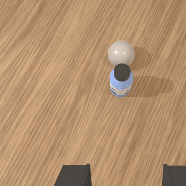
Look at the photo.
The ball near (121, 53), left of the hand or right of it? left
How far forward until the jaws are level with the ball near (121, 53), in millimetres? 342
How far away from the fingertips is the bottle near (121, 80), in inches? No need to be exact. 11
